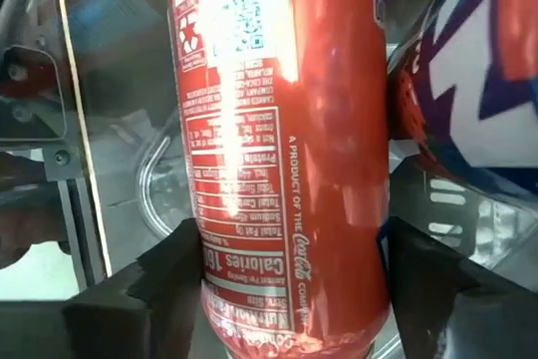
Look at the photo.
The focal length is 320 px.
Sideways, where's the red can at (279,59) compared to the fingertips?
4 mm left

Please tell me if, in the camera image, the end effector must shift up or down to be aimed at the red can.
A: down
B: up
B

